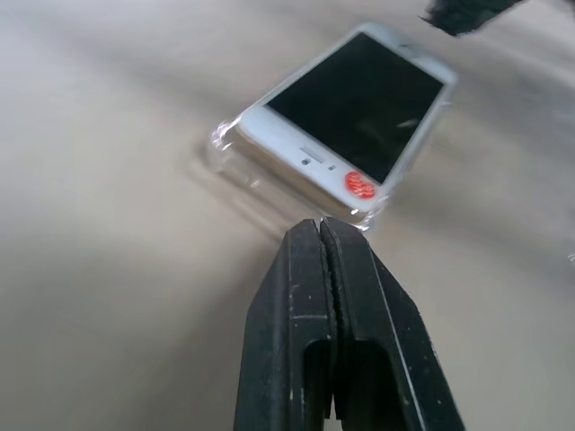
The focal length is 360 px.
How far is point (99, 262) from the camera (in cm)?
8.4
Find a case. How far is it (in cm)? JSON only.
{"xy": [234, 159], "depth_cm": 11.9}
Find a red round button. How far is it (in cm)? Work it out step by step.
Pixel: (359, 185)
Edges: (346, 175), (373, 198)
Size in pixels = sqrt((373 - 346)**2 + (198 - 175)**2) = 35 px
Actual size ~ 1.2 cm
Distance from the camera = focal length * actual size / size in pixels = 360 * 1.2 / 35 = 12.3 cm
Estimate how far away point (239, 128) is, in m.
0.13
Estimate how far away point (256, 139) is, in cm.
12.3
